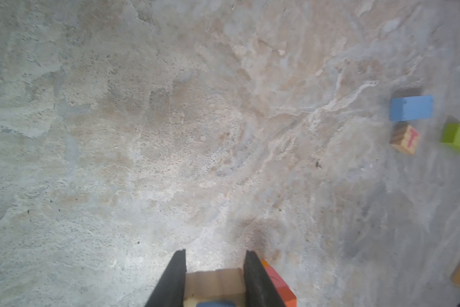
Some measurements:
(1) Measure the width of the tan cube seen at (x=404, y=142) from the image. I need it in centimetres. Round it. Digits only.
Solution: 4
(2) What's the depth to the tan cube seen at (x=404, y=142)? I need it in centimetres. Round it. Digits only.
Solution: 26
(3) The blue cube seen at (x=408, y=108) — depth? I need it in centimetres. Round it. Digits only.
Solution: 26
